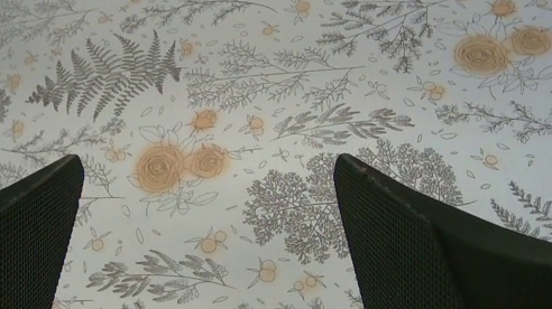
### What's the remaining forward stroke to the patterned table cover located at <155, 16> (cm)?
about 28.2 centimetres

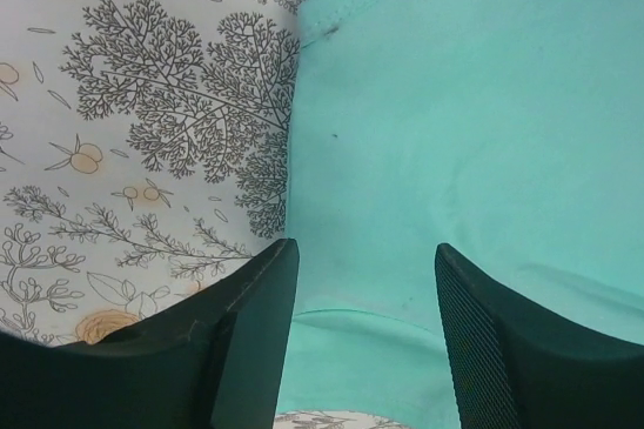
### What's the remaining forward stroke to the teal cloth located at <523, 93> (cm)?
about 10.1 centimetres

